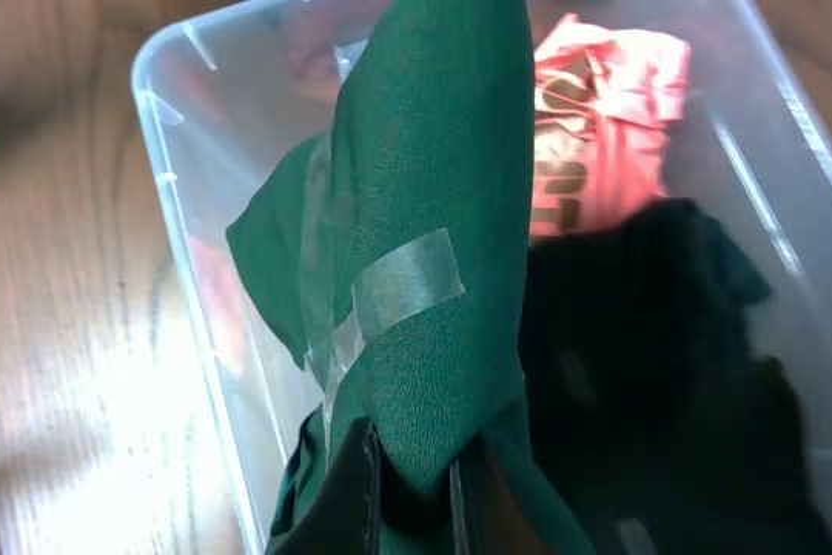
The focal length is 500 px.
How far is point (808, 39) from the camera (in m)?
0.361
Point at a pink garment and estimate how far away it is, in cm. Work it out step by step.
Pixel: (610, 71)
Endpoints: (607, 227), (613, 32)
Size in pixels = √((613 - 607)² + (227 - 32)²) = 195 px
Real size ≈ 10.7 cm
Distance from the camera = focal length · real size / size in pixels = 500 · 10.7 / 195 = 27.4 cm
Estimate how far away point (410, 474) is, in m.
0.083
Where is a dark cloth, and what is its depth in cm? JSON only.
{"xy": [667, 433], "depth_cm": 26.2}
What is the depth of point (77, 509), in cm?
31.4
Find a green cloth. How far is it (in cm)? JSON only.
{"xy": [429, 170], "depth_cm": 9.2}
